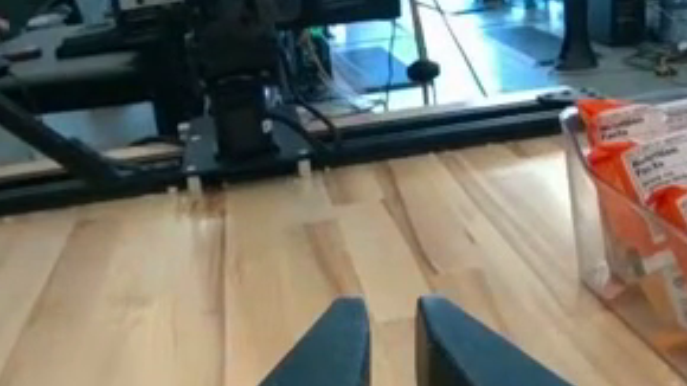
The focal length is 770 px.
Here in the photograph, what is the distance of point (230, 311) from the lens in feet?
1.629

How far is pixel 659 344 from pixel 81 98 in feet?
2.928

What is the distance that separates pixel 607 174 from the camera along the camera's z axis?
43.1 cm

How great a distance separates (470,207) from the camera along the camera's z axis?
62.9 centimetres

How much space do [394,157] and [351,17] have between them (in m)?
0.377

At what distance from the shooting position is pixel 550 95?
83.9cm

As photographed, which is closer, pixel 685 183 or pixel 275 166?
pixel 685 183

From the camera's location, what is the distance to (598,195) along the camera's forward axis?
445 mm

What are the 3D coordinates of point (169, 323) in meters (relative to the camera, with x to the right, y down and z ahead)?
(-0.112, 0.083, 0.490)

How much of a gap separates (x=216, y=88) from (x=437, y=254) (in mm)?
296

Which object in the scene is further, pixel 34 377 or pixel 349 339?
pixel 34 377

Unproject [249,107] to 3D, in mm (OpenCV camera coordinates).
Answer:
(-90, -82, 741)

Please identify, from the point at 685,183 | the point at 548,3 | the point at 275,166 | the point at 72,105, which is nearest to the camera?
the point at 685,183

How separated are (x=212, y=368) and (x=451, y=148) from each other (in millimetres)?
413

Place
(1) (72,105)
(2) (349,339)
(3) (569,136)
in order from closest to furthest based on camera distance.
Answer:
(2) (349,339) < (3) (569,136) < (1) (72,105)

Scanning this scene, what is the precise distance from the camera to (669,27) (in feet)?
15.471

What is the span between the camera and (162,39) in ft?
3.558

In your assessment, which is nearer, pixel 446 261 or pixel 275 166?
pixel 446 261

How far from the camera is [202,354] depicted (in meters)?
0.452

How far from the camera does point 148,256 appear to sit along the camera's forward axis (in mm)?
594

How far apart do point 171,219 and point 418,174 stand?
0.229 metres

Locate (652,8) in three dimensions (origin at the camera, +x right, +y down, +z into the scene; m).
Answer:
(1.922, -1.150, 4.792)
